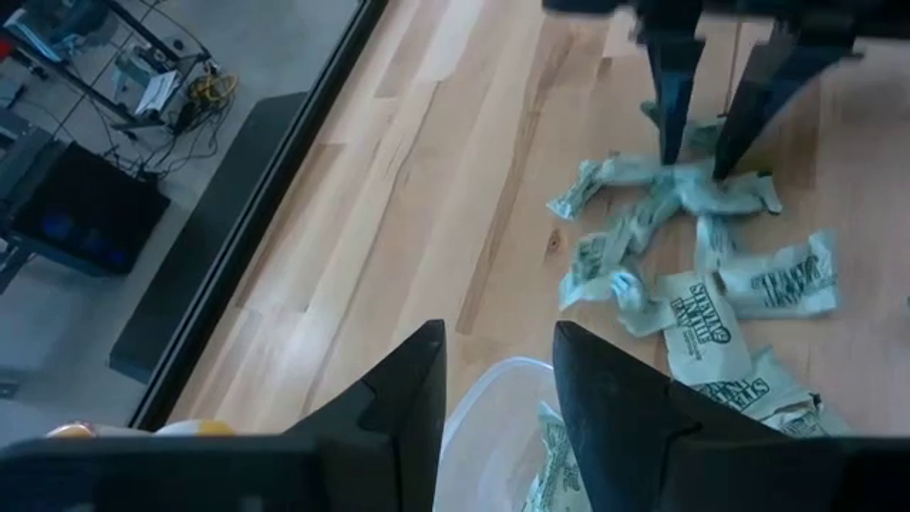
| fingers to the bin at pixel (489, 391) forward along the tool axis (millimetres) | 120 |
